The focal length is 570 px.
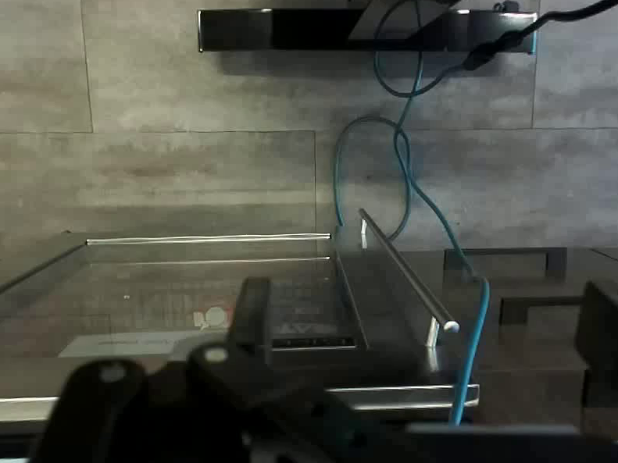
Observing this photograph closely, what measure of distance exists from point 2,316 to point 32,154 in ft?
1.794

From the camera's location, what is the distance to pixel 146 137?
109.6 cm

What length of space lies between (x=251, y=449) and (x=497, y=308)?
641mm

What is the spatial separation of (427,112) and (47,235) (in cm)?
78.4

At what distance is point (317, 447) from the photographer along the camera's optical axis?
8.2 centimetres

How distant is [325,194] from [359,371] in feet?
2.264

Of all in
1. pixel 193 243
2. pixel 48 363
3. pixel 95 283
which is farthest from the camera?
pixel 193 243

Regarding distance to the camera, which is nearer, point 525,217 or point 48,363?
point 48,363

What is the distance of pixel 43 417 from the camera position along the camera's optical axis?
418mm

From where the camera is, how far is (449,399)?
428mm

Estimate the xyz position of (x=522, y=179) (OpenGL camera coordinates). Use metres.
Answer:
(0.430, 0.105, -1.153)

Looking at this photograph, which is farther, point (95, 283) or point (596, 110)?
point (596, 110)

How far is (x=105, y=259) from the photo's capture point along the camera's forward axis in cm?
91.8

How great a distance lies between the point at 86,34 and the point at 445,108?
69.0 centimetres

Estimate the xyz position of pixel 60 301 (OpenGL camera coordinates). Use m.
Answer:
(-0.314, -0.089, -0.726)

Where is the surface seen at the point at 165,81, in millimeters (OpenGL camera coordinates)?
(-268, 280, -1078)

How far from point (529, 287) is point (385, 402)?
0.416 m

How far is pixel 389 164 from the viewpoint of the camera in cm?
111.9

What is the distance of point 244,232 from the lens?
112.7 centimetres

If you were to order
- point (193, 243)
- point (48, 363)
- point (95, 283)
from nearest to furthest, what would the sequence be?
point (48, 363) → point (95, 283) → point (193, 243)

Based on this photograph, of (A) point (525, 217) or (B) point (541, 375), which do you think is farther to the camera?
(A) point (525, 217)

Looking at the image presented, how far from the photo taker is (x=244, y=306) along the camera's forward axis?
0.139 meters

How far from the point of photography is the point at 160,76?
3.534 feet
